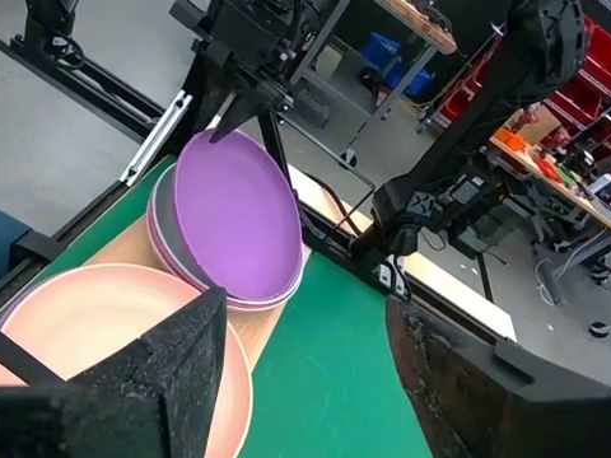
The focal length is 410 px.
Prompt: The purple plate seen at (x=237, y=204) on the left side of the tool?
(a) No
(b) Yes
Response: (b)

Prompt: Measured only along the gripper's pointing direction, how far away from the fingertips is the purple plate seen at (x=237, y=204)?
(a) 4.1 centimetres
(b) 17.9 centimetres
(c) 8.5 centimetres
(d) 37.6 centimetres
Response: (d)

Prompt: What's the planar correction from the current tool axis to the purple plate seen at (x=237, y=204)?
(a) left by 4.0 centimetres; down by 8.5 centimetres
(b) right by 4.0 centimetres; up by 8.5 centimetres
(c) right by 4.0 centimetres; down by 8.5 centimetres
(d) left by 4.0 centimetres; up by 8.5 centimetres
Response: (a)

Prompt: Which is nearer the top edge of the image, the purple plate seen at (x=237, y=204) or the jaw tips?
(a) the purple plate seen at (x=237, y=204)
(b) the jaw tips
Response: (a)

